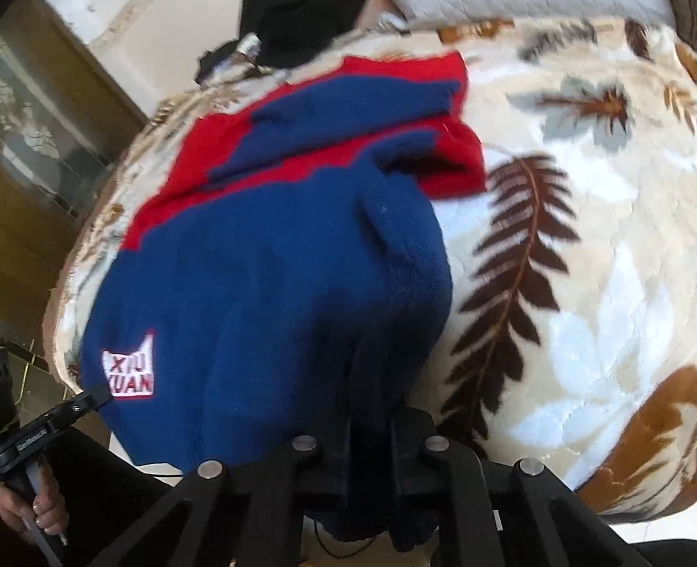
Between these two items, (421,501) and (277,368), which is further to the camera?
(277,368)

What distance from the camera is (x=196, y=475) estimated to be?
6.0 centimetres

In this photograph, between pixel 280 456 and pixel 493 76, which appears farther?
pixel 493 76

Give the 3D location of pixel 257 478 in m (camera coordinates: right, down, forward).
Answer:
(-0.024, 0.049, 0.065)

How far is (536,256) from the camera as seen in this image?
0.437 ft

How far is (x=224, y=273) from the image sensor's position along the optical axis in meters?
0.185

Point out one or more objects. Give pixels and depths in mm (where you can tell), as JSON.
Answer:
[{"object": "sweater", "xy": [270, 269], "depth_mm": 166}, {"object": "wooden glass-fronted cabinet", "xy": [24, 148]}]

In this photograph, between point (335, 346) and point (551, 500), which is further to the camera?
point (335, 346)

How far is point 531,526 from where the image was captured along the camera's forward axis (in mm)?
42

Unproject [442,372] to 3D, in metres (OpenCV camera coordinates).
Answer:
(0.041, 0.039, 0.128)

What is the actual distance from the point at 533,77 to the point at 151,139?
0.834 metres

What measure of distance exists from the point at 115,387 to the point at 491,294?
1.004 feet

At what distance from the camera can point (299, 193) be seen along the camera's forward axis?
182mm

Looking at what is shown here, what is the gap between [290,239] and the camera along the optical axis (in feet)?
0.554

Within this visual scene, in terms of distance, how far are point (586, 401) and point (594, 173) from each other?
5.67 inches

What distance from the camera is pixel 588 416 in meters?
0.091

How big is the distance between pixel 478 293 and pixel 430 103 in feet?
0.519

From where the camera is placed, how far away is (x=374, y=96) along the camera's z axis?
9.02 inches
